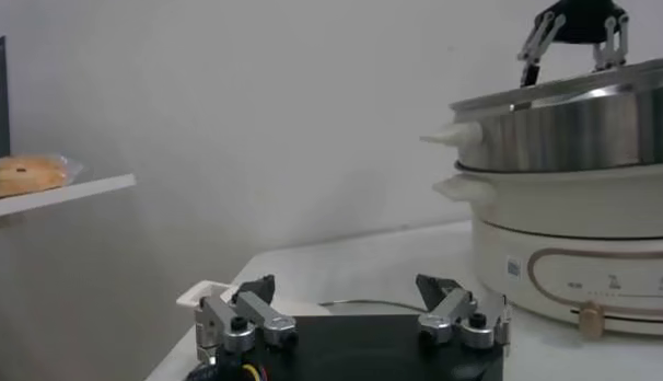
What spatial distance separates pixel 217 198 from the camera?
2.603 ft

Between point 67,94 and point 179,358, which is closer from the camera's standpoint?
point 179,358

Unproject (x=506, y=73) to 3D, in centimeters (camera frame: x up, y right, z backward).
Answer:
(21.3, 32.0, -67.0)

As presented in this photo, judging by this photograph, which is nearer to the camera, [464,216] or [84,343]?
[464,216]

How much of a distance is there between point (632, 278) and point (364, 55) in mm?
558

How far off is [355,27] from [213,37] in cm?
28.5

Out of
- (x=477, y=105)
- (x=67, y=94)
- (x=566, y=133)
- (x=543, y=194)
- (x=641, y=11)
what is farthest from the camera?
(x=67, y=94)

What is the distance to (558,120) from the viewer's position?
0.29 meters

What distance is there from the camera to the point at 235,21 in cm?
72.0

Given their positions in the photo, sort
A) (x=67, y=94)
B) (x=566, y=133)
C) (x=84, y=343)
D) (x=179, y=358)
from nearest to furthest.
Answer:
(x=566, y=133) < (x=179, y=358) < (x=67, y=94) < (x=84, y=343)

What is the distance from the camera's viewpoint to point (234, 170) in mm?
775

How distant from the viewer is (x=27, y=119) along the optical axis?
0.82m

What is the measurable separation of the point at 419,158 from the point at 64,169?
587mm

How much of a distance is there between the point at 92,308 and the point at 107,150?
414 millimetres

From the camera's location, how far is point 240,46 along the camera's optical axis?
728mm

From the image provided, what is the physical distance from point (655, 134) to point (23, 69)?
3.608 feet

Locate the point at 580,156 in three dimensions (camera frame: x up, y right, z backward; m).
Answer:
(0.027, 0.197, -0.288)

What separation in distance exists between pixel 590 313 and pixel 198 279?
76.5 cm

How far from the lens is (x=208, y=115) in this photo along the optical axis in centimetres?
76.2

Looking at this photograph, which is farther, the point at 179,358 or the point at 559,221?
the point at 179,358

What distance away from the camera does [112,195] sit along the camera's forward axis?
0.83 metres

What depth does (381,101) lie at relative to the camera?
2.327ft

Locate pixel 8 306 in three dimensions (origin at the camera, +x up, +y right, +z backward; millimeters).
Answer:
(-309, -867, -936)
